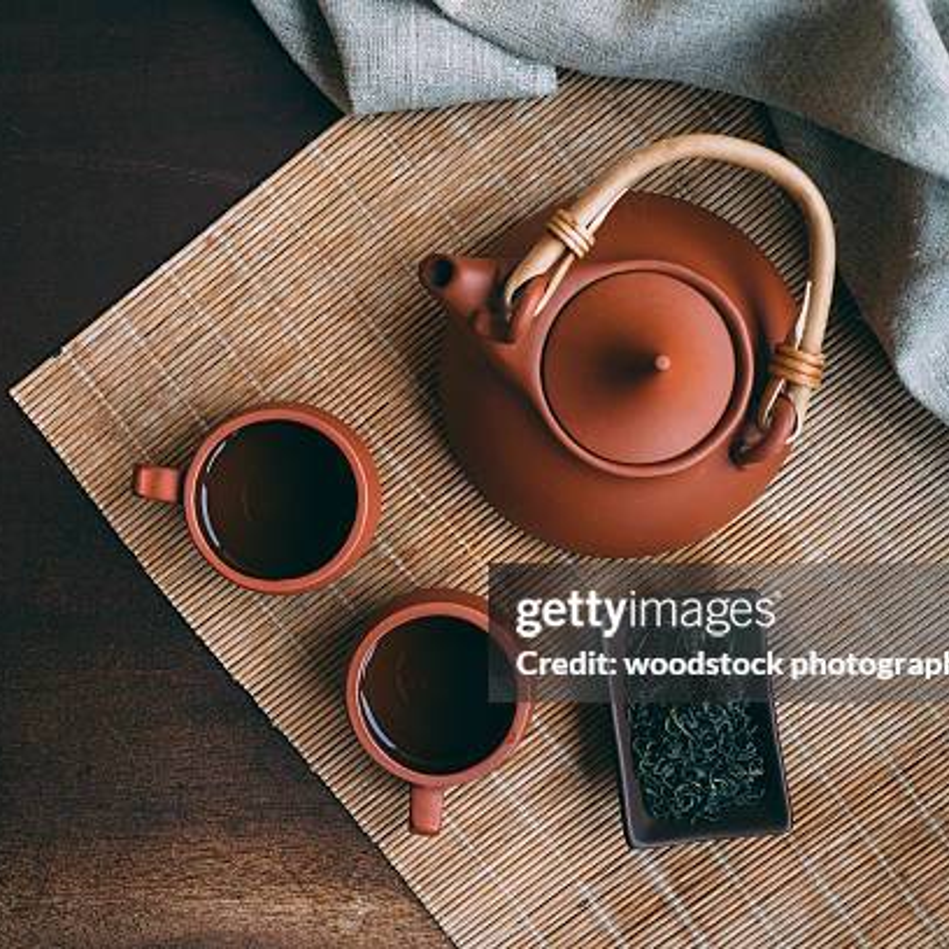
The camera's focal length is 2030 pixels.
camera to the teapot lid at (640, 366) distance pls About 73.4 cm
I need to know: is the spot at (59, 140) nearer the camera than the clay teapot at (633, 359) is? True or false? False
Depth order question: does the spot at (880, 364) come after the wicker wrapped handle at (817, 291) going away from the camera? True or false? True
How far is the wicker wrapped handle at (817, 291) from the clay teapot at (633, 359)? About 7.5 cm
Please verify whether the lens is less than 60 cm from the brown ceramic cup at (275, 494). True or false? False
